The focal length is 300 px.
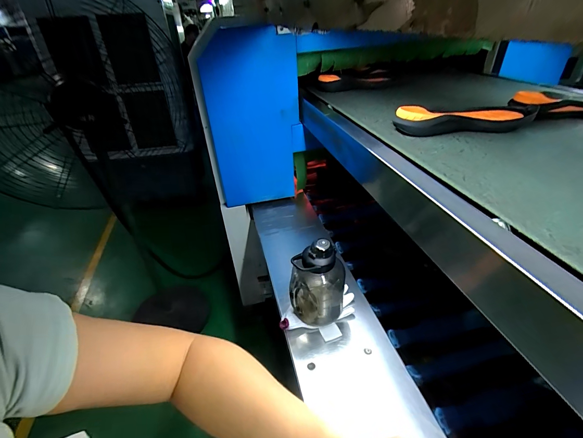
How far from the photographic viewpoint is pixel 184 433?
114.9 cm

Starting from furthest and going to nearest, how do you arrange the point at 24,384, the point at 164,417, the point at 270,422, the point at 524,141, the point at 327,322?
the point at 164,417 > the point at 327,322 > the point at 524,141 > the point at 270,422 > the point at 24,384

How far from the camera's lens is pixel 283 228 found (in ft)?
3.57

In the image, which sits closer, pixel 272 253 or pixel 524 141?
pixel 524 141

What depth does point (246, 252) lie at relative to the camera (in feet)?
4.39

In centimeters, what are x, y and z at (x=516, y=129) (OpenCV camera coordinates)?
(46.2, -18.3, 60.9)

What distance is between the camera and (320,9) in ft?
1.33

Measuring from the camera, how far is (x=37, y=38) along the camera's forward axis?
204.8 centimetres

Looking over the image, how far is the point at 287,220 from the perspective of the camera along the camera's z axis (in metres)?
1.13

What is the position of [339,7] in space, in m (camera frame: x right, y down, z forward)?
(0.066, -0.289, 0.407)

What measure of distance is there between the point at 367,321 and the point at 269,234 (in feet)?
1.53

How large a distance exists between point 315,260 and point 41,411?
50.7cm

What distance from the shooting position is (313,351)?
0.72m

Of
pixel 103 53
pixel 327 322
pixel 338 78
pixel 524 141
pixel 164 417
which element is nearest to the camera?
pixel 524 141

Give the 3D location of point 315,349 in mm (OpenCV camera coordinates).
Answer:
(59, 315, 717)

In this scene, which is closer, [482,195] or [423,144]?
[482,195]

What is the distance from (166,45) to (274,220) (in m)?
0.79

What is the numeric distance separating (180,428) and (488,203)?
1321 mm

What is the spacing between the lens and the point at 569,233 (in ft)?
1.17

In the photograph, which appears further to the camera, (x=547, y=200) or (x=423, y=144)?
(x=423, y=144)

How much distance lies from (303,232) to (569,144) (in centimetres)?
71.7

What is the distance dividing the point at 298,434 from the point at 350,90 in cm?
91.6

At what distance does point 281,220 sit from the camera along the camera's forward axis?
3.704 feet
